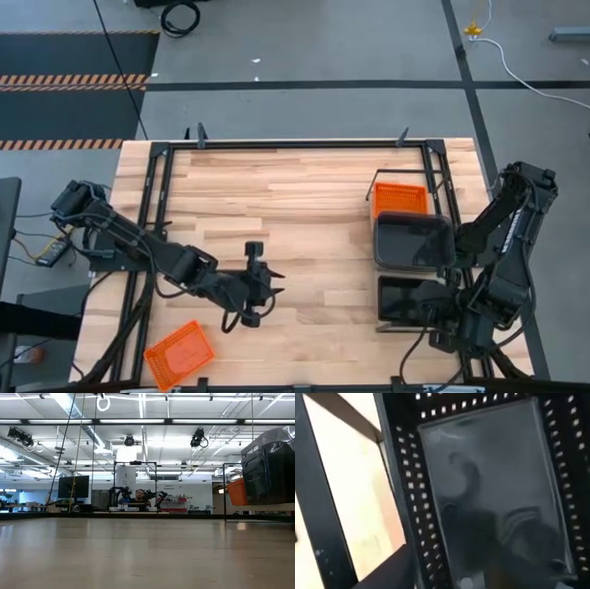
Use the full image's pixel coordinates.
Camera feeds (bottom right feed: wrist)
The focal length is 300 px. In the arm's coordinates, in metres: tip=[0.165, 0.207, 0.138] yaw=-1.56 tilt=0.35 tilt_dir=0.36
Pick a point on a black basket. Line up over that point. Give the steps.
Black basket: pixel (501, 494)
Going straight down, the gripper lands at: (458, 524)
Offset right in the image ~ 0.031 m
Offset up in the image ~ 0.023 m
Image right, in the arm's axes = (cos(yaw), sin(yaw)) = (cos(-1.56), sin(-1.56)) = (0.011, -1.000)
Image up, in the arm's axes = (-sin(yaw), cos(yaw)) = (1.000, 0.011)
Move = offset right * image right + offset up * image up = 0.031 * (0.011, -1.000) + 0.023 * (1.000, 0.011) = (0.023, -0.031) m
New position = tip + move = (0.165, 0.207) + (0.023, -0.031) = (0.188, 0.176) m
Distance to move = sqrt(0.023**2 + (-0.031)**2) = 0.039 m
Already lined up (within 0.02 m)? 0.039 >= 0.02, so no
